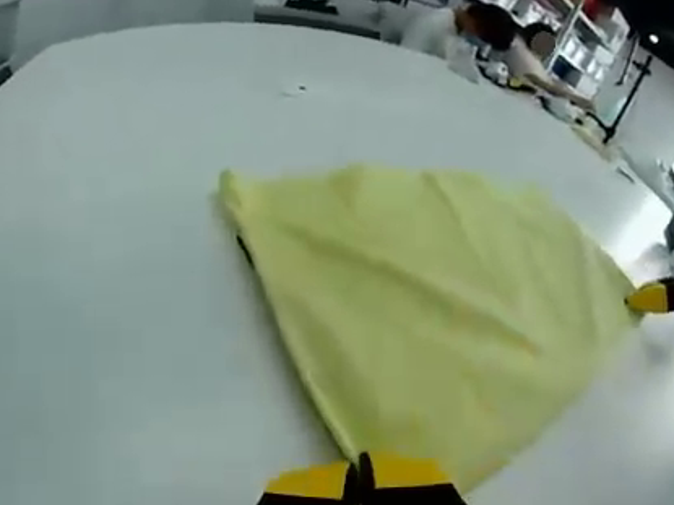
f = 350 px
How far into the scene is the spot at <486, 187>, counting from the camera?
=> Its depth is about 309 millimeters.
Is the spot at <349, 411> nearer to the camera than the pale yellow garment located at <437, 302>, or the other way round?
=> The spot at <349, 411>, it seems.
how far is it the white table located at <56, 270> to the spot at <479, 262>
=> Best guess: 261 millimeters.
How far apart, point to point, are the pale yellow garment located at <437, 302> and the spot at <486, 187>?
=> Best guess: 182 millimeters.
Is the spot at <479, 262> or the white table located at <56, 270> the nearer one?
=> The closer one is the white table located at <56, 270>.
